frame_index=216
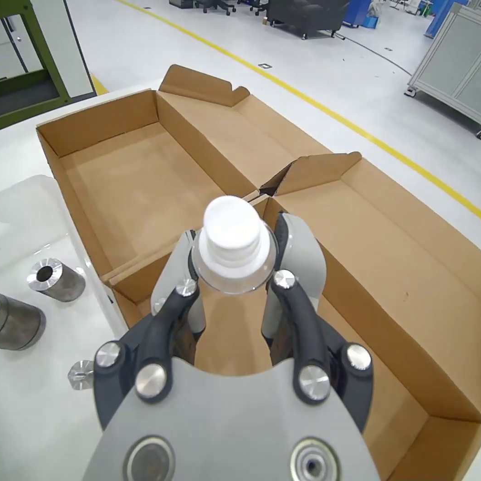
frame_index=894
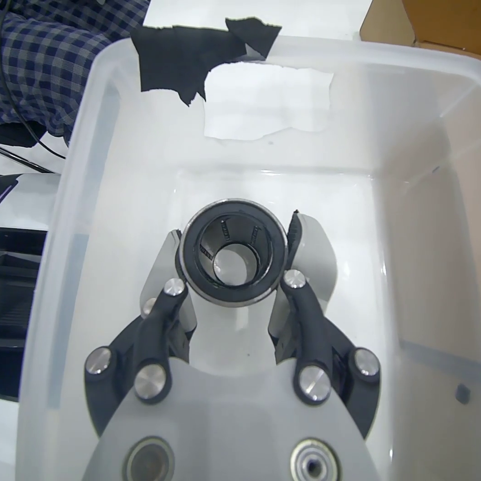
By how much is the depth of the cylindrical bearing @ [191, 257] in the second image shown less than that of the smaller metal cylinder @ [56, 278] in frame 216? 5.1 inches
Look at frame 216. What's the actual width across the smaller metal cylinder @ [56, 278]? 1.5 inches
